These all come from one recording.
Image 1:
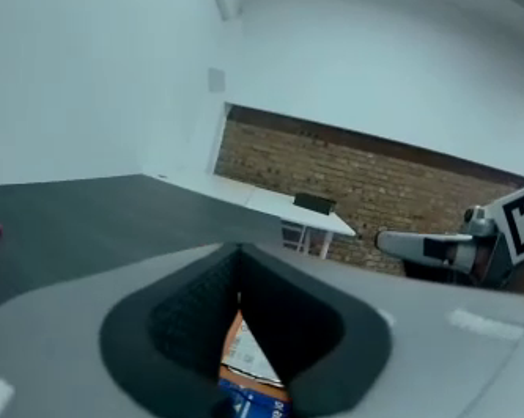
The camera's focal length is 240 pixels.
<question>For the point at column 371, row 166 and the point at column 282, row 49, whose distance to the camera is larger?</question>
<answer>the point at column 371, row 166</answer>
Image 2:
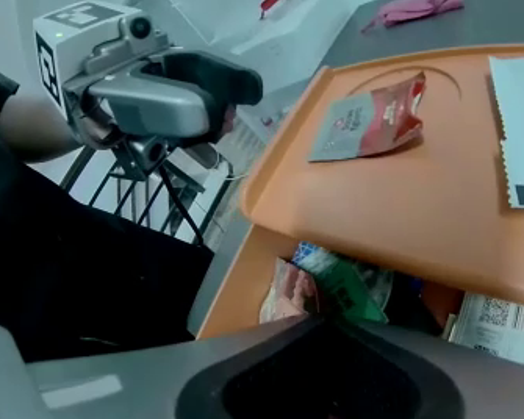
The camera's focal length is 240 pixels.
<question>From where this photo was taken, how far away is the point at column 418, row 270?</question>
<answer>approx. 0.07 m</answer>
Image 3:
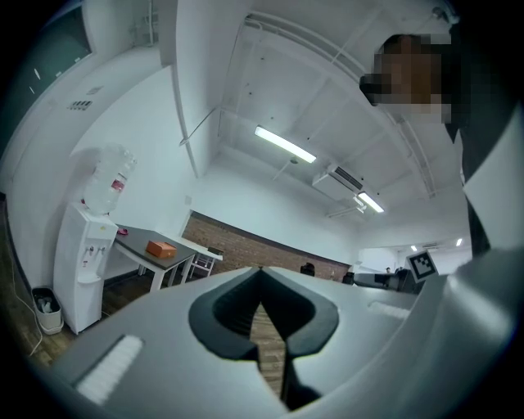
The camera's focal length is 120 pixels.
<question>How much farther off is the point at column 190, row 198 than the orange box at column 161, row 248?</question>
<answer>approx. 1.60 m</answer>
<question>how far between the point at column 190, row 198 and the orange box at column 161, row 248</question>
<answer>approx. 1.81 m</answer>
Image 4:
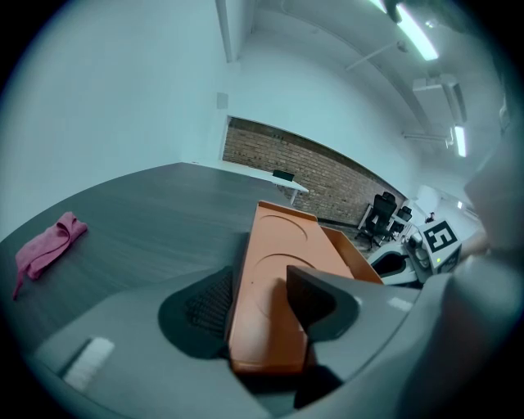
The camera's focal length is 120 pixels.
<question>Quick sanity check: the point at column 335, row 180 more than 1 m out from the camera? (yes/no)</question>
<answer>yes</answer>
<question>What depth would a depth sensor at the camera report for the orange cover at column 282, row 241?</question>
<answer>approx. 0.14 m</answer>
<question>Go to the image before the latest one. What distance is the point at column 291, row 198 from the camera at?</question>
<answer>approx. 3.20 m</answer>
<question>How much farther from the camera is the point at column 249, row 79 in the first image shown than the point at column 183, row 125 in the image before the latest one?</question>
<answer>0.51 m</answer>
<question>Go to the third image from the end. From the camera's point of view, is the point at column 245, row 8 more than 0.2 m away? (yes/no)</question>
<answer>yes</answer>
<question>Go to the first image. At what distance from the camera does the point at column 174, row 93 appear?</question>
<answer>approx. 1.18 m</answer>
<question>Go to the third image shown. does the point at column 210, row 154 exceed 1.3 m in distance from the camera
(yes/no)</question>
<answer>yes</answer>
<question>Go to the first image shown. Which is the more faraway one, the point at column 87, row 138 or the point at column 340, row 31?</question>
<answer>the point at column 340, row 31</answer>
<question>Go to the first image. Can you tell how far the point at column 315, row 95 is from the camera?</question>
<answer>approx. 1.71 m</answer>
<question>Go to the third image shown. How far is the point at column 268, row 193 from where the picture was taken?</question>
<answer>approx. 3.03 m</answer>
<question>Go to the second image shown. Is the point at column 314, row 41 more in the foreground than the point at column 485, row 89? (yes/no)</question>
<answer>no</answer>
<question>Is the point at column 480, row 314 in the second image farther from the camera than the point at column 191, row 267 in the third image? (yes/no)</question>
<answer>no</answer>
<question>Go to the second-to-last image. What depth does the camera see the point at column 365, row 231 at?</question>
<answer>approx. 3.48 m</answer>
